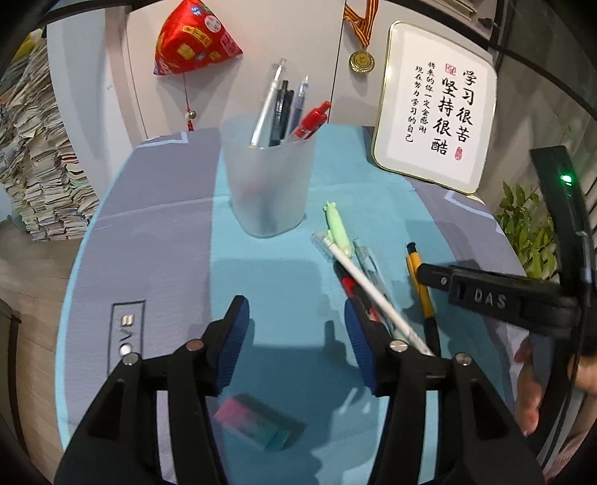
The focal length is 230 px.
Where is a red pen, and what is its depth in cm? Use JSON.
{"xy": [316, 116], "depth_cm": 12.7}
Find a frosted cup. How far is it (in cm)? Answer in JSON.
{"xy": [268, 181], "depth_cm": 15.9}
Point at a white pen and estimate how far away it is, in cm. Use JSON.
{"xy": [266, 108], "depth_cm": 16.7}
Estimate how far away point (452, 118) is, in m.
0.239
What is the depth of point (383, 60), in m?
0.412
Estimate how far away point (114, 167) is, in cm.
47.7
